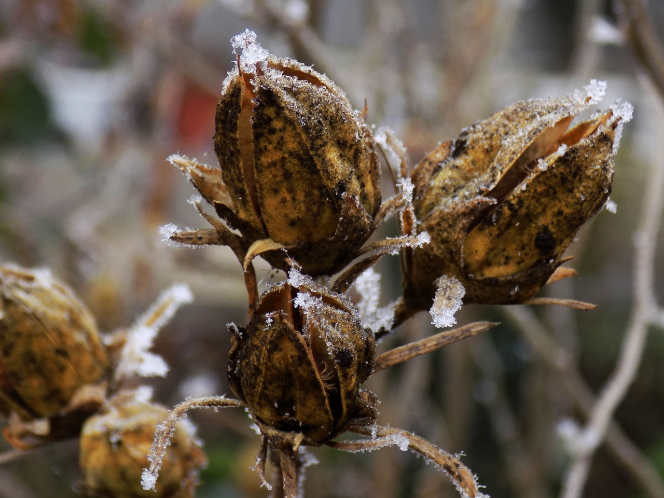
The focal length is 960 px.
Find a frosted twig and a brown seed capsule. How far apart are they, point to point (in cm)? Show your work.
Frosted twig: pixel (429, 344), depth ≈ 9.9 cm
Brown seed capsule: pixel (292, 163), depth ≈ 9.2 cm
Offset in the image plane ≈ 2.3 cm
Depth offset = 9.9 - 9.2 = 0.7 cm
Straight-line distance = √(offset in the image plane² + depth offset²) = √(2.3² + 0.7²) = 2.4 cm
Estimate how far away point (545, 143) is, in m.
0.095
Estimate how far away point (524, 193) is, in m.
0.094
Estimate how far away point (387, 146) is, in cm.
10.3
